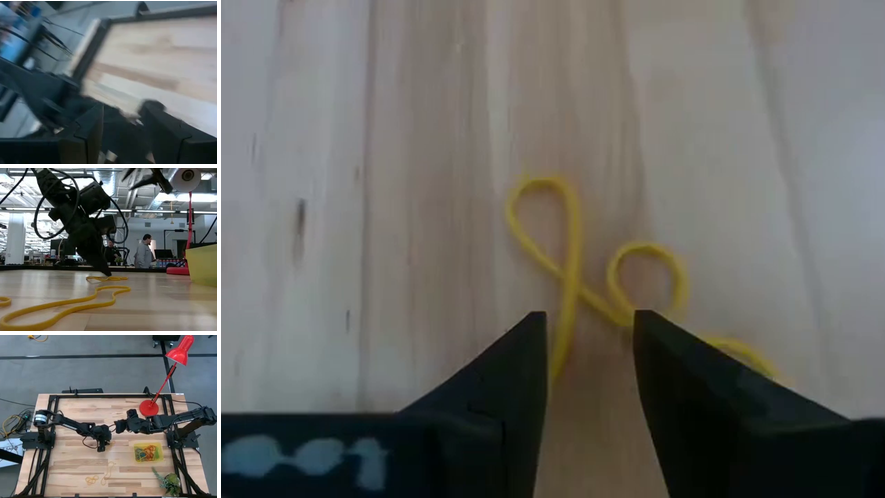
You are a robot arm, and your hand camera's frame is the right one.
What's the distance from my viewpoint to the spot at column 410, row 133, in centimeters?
Maybe 12.7 cm.

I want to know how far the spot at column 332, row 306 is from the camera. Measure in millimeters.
I'd estimate 112 mm.

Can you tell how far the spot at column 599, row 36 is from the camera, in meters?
It's about 0.142 m away.

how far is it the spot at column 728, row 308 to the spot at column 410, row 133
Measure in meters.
approx 0.101 m

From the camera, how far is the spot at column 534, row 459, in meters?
Looks like 0.081 m.

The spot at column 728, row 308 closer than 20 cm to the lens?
yes

